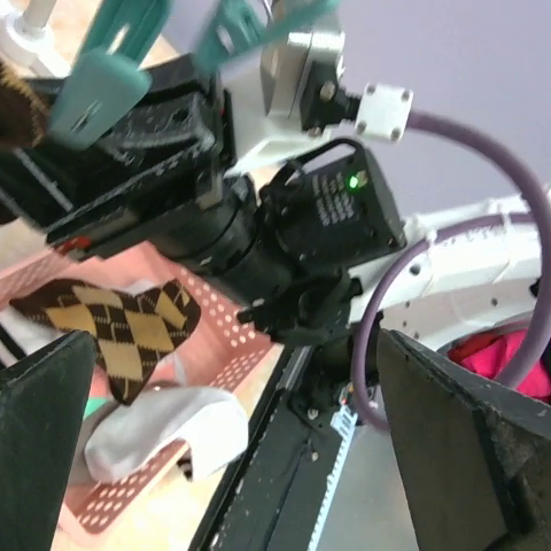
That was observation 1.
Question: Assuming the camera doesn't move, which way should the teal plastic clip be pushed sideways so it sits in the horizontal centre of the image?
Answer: Right.

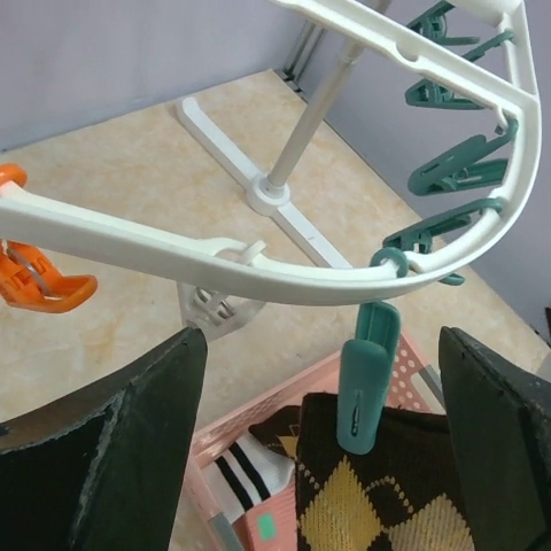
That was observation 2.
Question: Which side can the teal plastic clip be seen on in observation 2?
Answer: Right.

